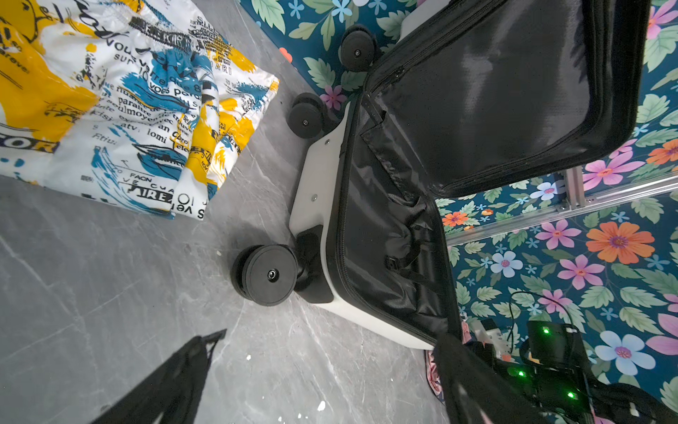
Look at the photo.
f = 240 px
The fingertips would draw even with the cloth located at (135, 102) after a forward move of 17.5 centimetres.
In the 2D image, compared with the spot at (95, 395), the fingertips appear higher.
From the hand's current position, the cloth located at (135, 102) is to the left.
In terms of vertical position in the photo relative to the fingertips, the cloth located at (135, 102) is further up.
